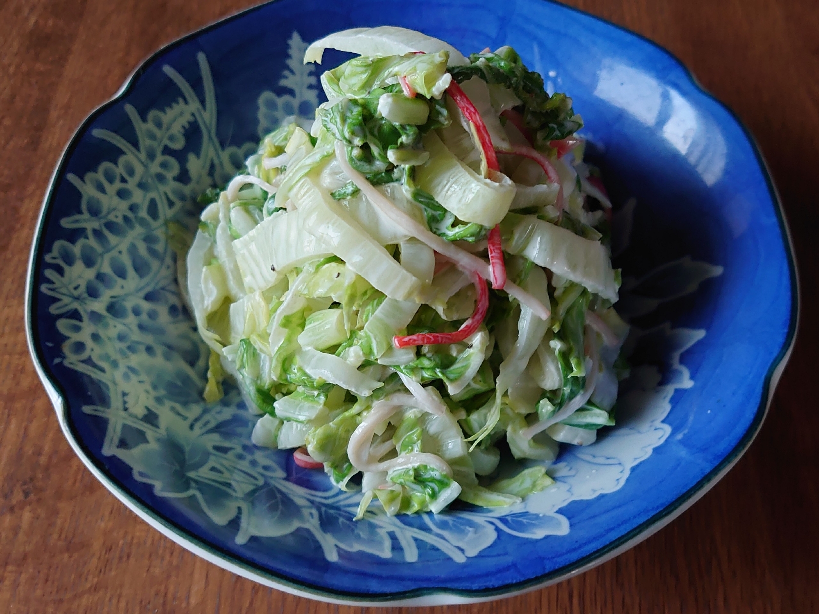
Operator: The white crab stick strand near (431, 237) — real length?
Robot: Probably 6.4 cm.
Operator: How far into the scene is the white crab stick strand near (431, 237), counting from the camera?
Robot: About 19.4 cm from the camera.
